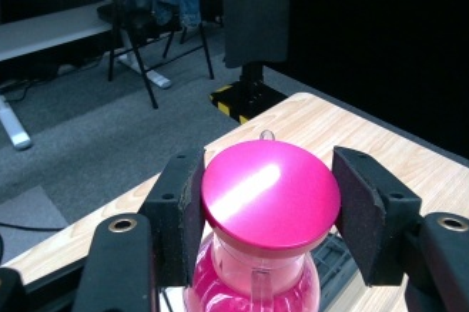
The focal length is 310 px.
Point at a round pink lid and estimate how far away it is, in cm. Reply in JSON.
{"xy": [268, 188], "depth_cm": 8.9}
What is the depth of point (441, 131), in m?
1.062
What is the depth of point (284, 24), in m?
1.300
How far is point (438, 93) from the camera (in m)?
1.001
